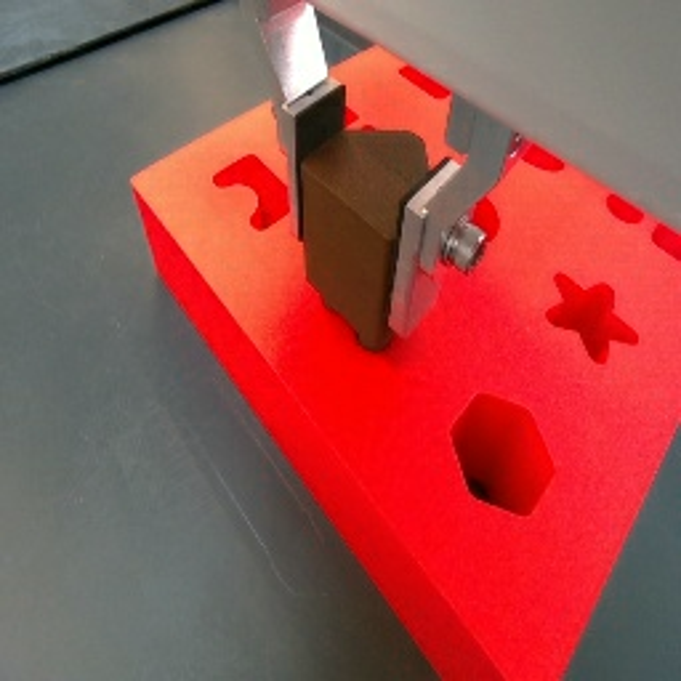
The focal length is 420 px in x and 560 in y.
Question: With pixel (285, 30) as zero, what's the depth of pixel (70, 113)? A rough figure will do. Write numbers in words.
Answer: twenty centimetres

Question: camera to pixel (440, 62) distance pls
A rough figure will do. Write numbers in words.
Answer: seven centimetres

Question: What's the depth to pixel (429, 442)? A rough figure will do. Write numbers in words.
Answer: fourteen centimetres

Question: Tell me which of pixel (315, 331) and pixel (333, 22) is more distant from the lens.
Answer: pixel (333, 22)

